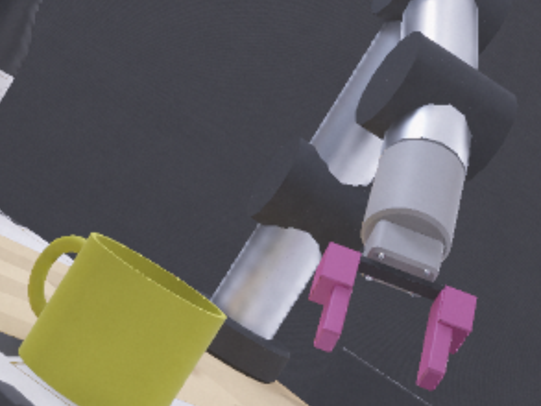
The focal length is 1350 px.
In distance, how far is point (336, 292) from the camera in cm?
92.2

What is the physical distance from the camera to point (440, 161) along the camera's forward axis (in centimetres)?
100.1

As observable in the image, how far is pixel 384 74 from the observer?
42.70 inches

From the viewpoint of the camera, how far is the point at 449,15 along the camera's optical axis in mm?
1150

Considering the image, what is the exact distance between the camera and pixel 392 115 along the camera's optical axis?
1043 mm

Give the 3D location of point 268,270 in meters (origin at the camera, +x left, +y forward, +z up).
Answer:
(0.002, 1.210, -0.060)

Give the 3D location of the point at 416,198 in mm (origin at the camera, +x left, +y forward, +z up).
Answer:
(-103, 971, 3)

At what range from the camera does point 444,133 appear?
1.020 meters

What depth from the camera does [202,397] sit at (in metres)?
0.971

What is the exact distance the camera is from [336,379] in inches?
107.12

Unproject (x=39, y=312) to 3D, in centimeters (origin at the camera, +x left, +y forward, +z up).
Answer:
(13.7, 79.6, -6.5)

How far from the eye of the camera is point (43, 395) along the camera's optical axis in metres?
0.702
